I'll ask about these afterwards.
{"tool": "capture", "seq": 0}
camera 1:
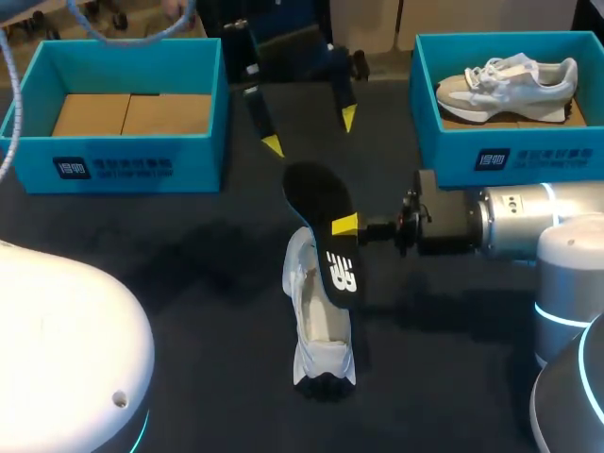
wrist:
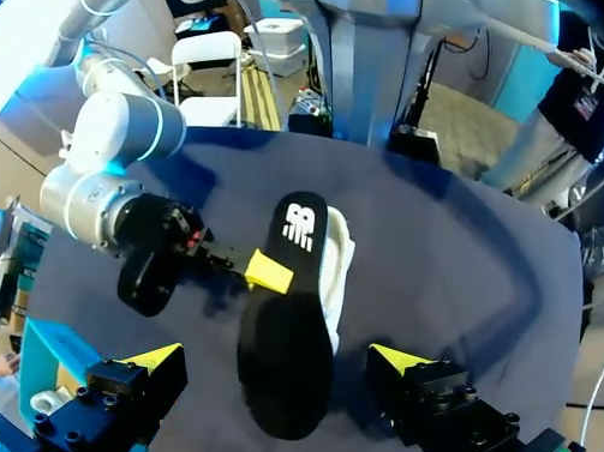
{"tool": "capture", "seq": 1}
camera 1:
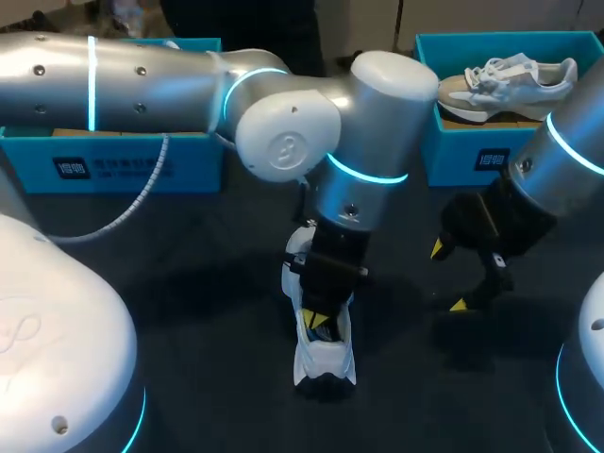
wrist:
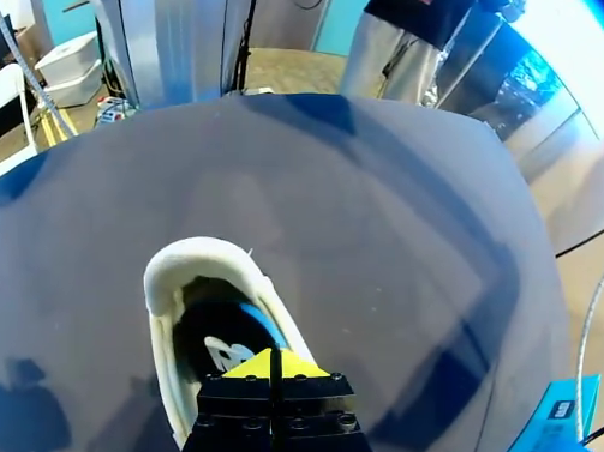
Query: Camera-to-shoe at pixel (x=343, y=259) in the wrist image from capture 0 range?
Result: 35.7 cm.
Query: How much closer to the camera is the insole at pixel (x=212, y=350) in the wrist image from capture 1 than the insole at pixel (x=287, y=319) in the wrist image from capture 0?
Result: 10.0 cm.
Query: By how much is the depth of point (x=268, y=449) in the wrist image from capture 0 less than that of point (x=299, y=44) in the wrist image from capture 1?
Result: 153.6 cm.
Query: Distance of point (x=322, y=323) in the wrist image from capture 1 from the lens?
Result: 20.2 cm.
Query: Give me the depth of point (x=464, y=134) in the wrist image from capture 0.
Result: 154.7 cm.
